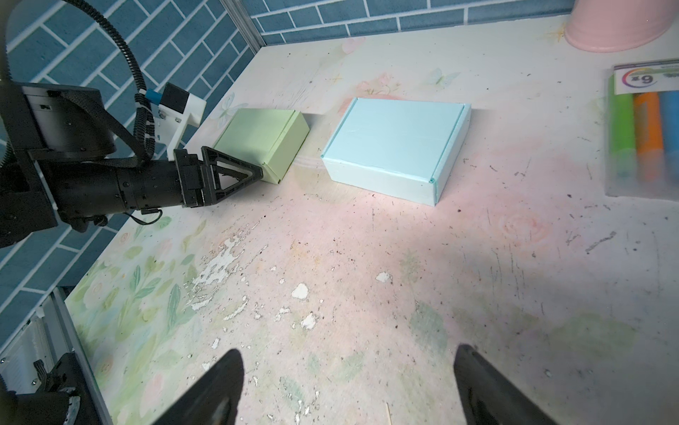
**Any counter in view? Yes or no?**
yes

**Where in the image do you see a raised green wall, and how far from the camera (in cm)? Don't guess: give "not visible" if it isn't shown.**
not visible

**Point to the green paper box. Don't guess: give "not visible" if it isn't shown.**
(262, 142)

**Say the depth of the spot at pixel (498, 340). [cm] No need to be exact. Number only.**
20

